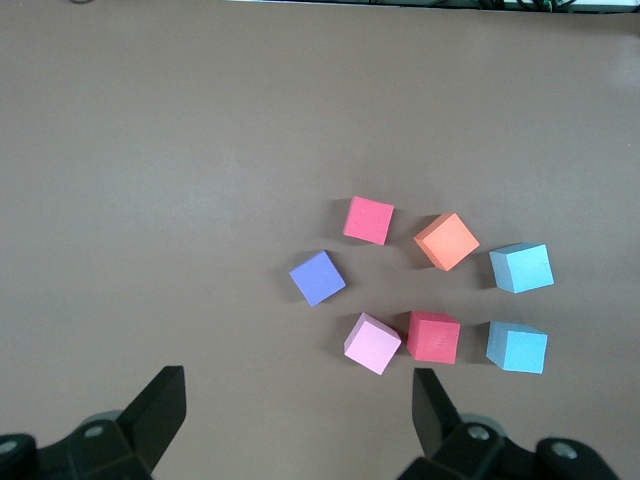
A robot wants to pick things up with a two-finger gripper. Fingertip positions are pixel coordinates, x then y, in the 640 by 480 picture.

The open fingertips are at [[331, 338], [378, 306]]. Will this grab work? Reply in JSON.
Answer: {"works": false, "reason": "slips"}

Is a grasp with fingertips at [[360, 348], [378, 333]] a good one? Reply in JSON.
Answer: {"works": false, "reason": "too_narrow"}

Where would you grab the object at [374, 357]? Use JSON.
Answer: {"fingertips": [[353, 362], [387, 319]]}

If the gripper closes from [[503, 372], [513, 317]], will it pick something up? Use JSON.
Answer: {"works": true}

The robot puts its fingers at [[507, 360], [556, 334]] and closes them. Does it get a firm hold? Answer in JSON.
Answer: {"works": false, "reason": "finger_hits_object"}

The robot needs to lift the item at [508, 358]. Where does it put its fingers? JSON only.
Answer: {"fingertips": [[493, 365], [536, 327]]}

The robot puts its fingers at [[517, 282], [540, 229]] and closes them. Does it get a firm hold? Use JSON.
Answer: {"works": false, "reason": "finger_hits_object"}

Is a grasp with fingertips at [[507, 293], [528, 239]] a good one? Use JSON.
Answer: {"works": true}

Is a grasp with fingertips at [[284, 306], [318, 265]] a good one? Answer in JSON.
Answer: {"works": false, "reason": "finger_hits_object"}

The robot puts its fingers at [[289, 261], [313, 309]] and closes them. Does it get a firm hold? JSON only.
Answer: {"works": true}

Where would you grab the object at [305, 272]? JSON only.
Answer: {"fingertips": [[295, 290], [340, 262]]}

